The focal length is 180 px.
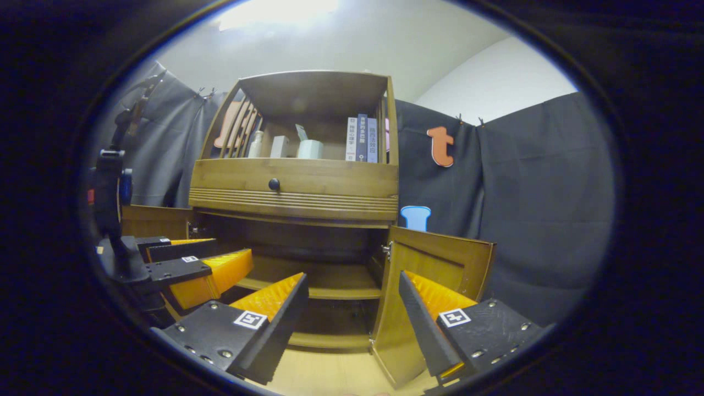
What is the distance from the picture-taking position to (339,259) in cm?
66.7

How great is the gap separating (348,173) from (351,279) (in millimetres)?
373

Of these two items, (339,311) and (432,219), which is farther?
(432,219)

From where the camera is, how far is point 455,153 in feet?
3.022

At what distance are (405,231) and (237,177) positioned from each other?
0.395 m

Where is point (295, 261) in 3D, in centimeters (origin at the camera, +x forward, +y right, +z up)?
(61.4, -22.2, -25.8)

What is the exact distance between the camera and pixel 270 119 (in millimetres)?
782

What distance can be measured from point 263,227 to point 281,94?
676 mm

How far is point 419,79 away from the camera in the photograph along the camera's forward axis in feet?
6.863

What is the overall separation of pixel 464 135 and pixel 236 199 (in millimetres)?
1283

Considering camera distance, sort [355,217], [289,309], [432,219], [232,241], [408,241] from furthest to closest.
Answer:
[432,219] > [232,241] > [355,217] > [408,241] > [289,309]

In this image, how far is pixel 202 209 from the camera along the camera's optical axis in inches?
13.25

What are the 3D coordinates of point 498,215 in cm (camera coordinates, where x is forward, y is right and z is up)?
(73.9, 81.2, -8.4)

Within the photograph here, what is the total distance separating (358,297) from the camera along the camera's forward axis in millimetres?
402

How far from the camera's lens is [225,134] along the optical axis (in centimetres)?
70.2

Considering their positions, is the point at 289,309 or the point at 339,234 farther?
the point at 339,234

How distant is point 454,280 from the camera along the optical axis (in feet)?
0.565

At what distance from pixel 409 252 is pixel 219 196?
44.2 centimetres

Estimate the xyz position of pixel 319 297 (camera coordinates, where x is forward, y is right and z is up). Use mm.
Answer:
(392, -88, -281)

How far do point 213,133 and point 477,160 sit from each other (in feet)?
4.441

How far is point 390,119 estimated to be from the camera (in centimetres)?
47.7

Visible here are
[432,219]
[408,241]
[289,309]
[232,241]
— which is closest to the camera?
[289,309]
